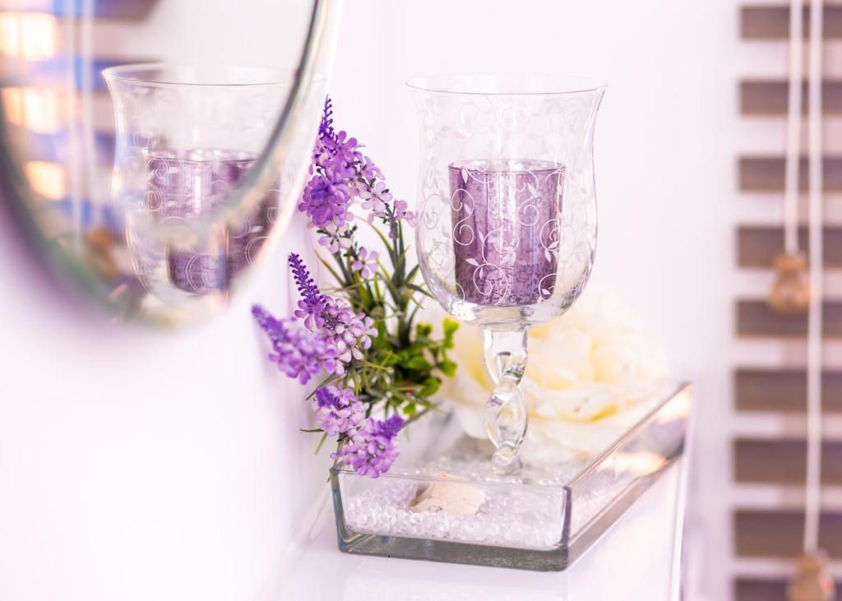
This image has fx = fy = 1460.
Question: Tell me the width of the etched wine glass seen at 505,216 in the real world.
Answer: 8.4 cm

Question: The wooden bead seen at 791,284 less wide than 1 cm?
Answer: No

Question: What would the wooden bead seen at 791,284 measure tip to tip?
Answer: 4.5 cm

